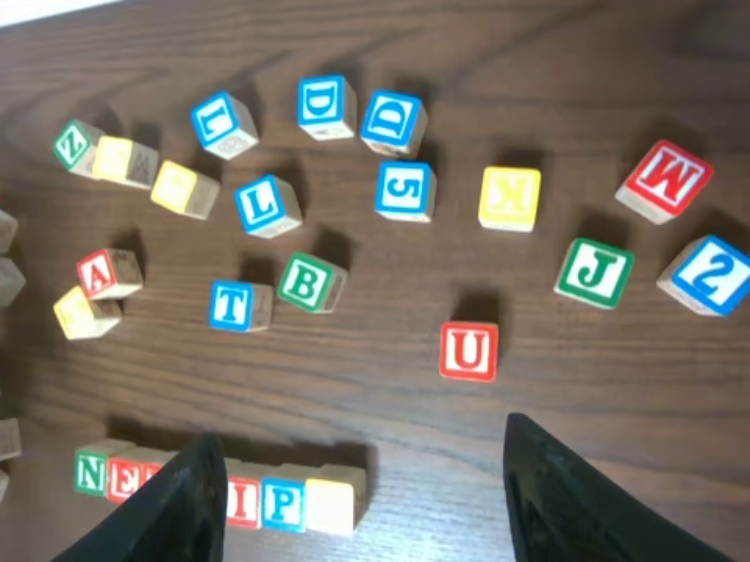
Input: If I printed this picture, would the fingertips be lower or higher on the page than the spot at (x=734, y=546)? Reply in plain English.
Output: In the picture, the fingertips appear higher than the spot at (x=734, y=546).
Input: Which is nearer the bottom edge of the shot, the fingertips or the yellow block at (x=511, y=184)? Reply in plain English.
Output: The fingertips are nearer the bottom of the shot than the yellow block at (x=511, y=184).
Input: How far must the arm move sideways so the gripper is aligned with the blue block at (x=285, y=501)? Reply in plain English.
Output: Roughly 4.0 cm to the left for the blue block at (x=285, y=501).
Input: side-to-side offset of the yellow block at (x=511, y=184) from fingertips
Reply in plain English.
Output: Just about 8.8 cm to the right.
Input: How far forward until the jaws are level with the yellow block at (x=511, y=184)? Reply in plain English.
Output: Still 20.3 cm.
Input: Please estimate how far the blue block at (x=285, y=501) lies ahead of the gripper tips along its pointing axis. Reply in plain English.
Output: Close to 15.5 cm.
